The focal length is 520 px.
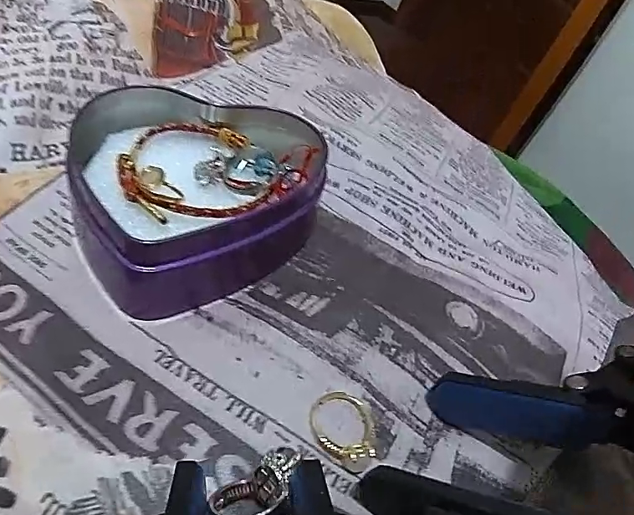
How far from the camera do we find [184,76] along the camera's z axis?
0.28 metres

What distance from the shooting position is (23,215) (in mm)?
181

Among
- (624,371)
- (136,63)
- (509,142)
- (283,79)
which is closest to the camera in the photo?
(624,371)

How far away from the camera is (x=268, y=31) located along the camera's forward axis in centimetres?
35.8

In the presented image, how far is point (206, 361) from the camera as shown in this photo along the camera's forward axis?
154 mm

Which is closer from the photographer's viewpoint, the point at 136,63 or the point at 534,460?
the point at 534,460

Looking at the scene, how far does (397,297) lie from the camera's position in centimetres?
19.3

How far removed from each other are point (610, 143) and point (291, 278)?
1128 millimetres

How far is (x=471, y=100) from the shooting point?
73.05 inches

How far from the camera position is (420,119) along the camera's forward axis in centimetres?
31.9

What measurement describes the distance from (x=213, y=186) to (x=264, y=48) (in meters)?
0.18

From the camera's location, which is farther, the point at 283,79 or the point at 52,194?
the point at 283,79

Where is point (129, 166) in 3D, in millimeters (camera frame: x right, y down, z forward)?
(-68, -36, 181)

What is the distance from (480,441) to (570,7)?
6.058 ft

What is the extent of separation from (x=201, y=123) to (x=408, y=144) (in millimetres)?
123

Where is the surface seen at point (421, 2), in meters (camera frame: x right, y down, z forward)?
(0.457, -1.080, 1.949)

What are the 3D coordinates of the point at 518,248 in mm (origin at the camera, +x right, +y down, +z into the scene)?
(105, -8, 254)

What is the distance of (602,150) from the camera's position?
105.6 centimetres

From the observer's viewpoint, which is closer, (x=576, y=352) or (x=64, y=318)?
(x=64, y=318)

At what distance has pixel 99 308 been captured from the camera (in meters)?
0.16

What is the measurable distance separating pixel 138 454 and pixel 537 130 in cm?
126.6

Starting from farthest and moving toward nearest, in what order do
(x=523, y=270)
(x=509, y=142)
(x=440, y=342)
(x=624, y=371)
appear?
(x=509, y=142) > (x=523, y=270) > (x=440, y=342) > (x=624, y=371)

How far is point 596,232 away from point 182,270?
0.29 m
